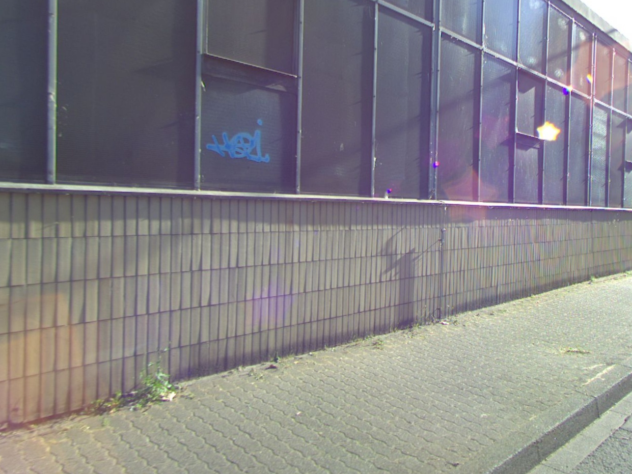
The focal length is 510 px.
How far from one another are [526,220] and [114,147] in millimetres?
5775

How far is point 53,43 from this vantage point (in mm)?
3075

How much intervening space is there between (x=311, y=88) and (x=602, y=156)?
24.2ft

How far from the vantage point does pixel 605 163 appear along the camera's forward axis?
9617 mm

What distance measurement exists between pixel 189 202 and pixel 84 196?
706mm

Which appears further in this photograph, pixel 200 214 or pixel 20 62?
pixel 200 214

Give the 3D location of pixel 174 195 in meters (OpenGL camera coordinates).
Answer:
(-0.98, 0.28, -3.55)

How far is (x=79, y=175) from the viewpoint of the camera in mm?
3219

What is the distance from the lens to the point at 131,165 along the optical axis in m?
3.43

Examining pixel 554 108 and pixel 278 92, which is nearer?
pixel 278 92

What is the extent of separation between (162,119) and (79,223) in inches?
35.7

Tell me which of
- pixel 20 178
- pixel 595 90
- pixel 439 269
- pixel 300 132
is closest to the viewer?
pixel 20 178

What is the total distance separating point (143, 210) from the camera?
3415mm

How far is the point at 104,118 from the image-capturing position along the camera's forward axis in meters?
3.30

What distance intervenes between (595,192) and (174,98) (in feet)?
27.8

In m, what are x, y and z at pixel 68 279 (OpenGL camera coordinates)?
(-1.50, -0.25, -3.13)

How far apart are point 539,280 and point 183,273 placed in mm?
5810

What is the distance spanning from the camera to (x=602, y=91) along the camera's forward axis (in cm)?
932

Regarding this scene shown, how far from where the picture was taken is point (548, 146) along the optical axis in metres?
7.85

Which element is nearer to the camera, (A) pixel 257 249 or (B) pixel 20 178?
(B) pixel 20 178

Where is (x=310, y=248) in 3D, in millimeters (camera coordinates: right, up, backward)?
(-40, -97, -4426)

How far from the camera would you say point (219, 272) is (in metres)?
3.81

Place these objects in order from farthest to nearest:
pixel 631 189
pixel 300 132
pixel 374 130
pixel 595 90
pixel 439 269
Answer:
1. pixel 631 189
2. pixel 595 90
3. pixel 439 269
4. pixel 374 130
5. pixel 300 132
